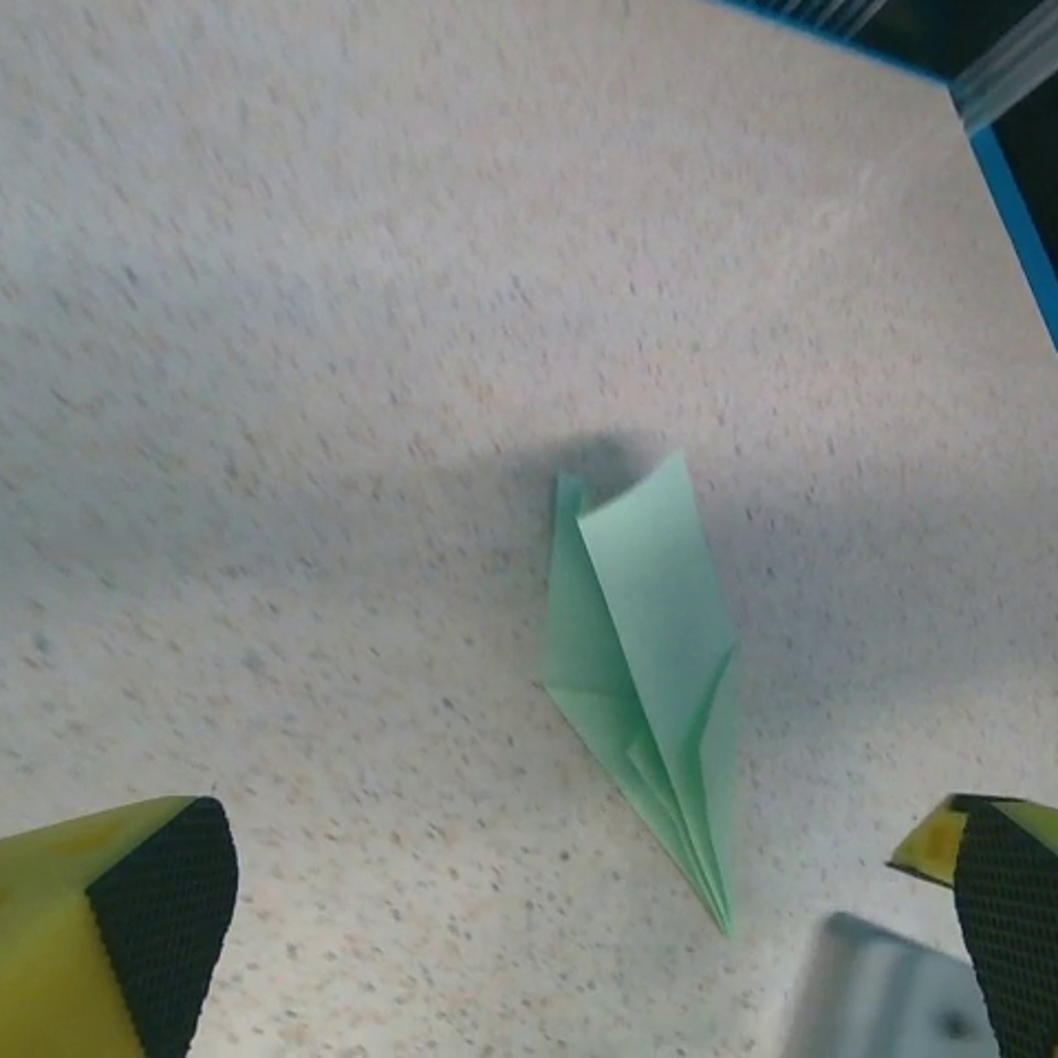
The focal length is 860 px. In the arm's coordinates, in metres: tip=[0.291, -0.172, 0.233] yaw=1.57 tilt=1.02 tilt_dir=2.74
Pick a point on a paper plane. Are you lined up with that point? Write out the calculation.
Paper plane: pixel (649, 662)
Where the gripper would land if it went straight down: (216, 885)
Offset right in the picture ≈ 0.161 m
Offset up in the picture ≈ 0.094 m
Picture right, in the arm's axes = (cos(yaw), sin(yaw)) = (cos(1.57), sin(1.57)) = (0.001, 1.000)
Picture up, in the arm's axes = (-sin(yaw), cos(yaw)) = (-1.000, 0.001)
Move = offset right × picture right + offset up × picture up = 0.161 × (0.001, 1.000) + 0.094 × (-1.000, 0.001) = (-0.094, 0.161) m
New position = tip + move = (0.291, -0.172) + (-0.094, 0.161) = (0.197, -0.011) m
Distance to move = √((-0.094)² + 0.161²) = 0.186 m
Lined up (within 0.02 m)? 0.186 ≥ 0.02, so no
